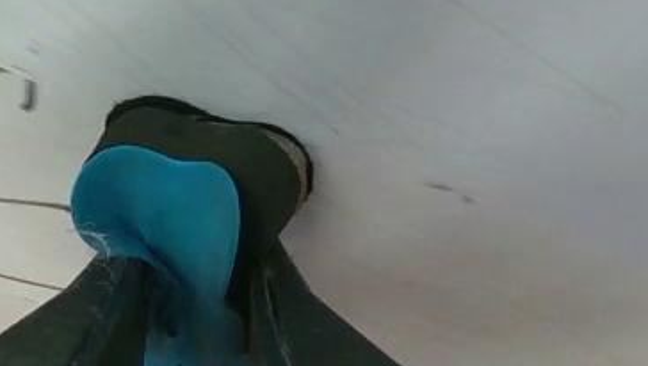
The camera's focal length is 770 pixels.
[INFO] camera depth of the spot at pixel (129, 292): 11.1 centimetres
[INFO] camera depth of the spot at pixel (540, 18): 11.2 centimetres
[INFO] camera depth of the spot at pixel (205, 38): 12.0 centimetres
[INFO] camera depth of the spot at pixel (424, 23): 11.4 centimetres
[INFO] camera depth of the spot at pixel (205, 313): 12.2 centimetres
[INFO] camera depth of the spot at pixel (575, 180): 13.6 centimetres
